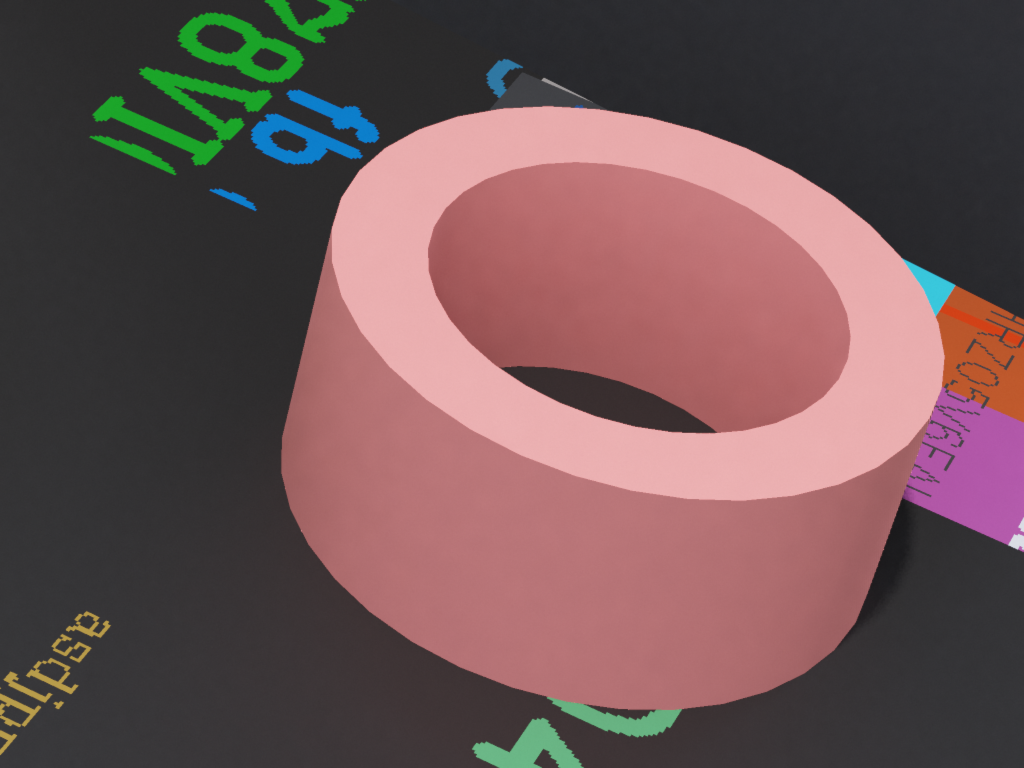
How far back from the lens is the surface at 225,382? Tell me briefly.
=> Maybe 75.5 cm.
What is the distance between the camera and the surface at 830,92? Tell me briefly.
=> Approximately 82.3 cm.
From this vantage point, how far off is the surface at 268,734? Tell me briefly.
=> 68.4 cm, roughly.
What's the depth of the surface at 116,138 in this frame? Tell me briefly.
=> Looks like 80.6 cm.
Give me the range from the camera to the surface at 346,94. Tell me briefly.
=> 83.6 cm or so.
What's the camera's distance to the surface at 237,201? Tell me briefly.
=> The surface at 237,201 sits about 79.9 cm away.
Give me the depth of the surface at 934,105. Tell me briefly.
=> Roughly 81.3 cm.
